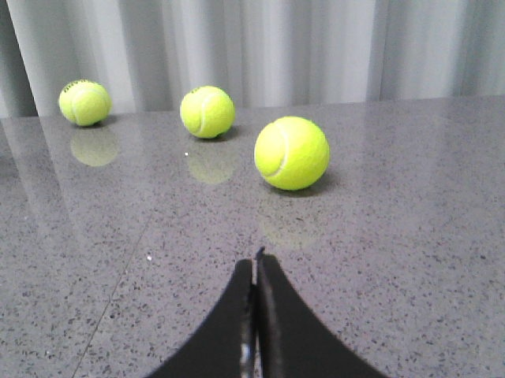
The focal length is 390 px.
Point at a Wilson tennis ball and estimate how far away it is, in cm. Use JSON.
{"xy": [207, 109], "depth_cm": 45.2}
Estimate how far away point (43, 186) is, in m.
0.389
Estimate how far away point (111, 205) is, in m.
0.343
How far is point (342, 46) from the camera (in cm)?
62.1
